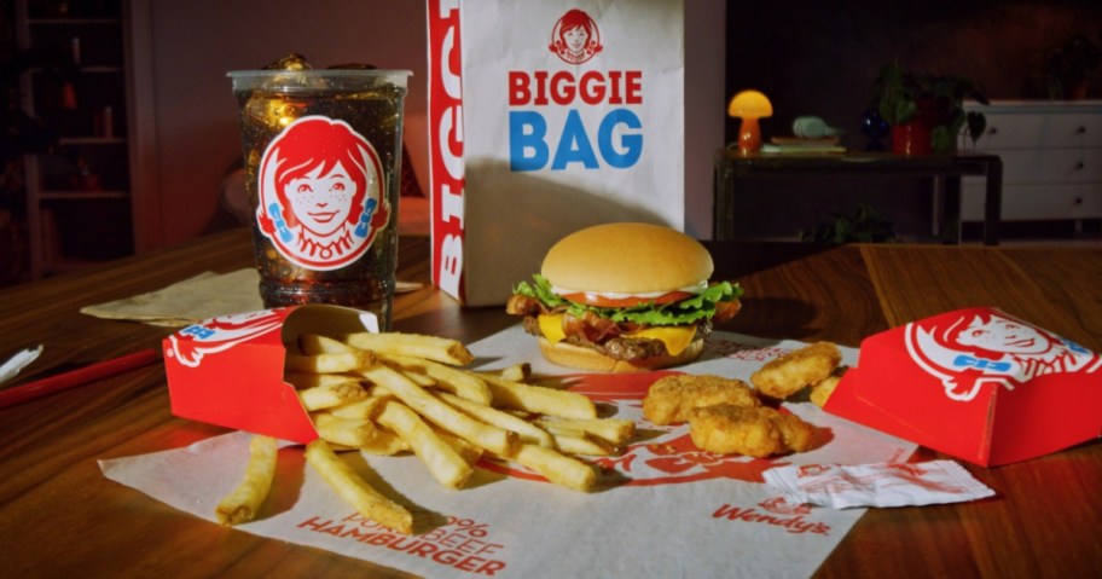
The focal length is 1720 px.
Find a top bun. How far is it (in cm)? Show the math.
Location: (627, 260)
Opposite edges: (544, 261), (711, 259)
Size in pixels = sqrt((711 - 544)^2 + (261 - 259)^2) = 167 px
Physical size: about 9.9 cm
Depth = focal length * physical size / size in pixels = 1720 * 9.9 / 167 = 102.0 cm
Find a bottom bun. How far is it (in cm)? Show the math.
Location: (612, 363)
Opposite edges: (544, 355), (696, 358)
Size in pixels = sqrt((696 - 544)^2 + (358 - 355)^2) = 152 px
Physical size: about 8.7 cm
Depth = focal length * physical size / size in pixels = 1720 * 8.7 / 152 = 98.4 cm
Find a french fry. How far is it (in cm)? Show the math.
Location: (441, 411)
Opposite edges: (365, 369), (510, 449)
Size in pixels = sqrt((510 - 365)^2 + (449 - 369)^2) = 166 px
Physical size: about 7.6 cm
Depth = focal length * physical size / size in pixels = 1720 * 7.6 / 166 = 78.7 cm
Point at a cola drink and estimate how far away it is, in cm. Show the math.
Location: (323, 180)
Opposite edges: (303, 59), (335, 304)
Size in pixels = sqrt((335 - 303)^2 + (304 - 59)^2) = 247 px
Physical size: about 13.6 cm
Depth = focal length * physical size / size in pixels = 1720 * 13.6 / 247 = 94.7 cm
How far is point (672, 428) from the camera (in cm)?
85.1
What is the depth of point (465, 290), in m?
1.147
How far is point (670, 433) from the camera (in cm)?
84.4
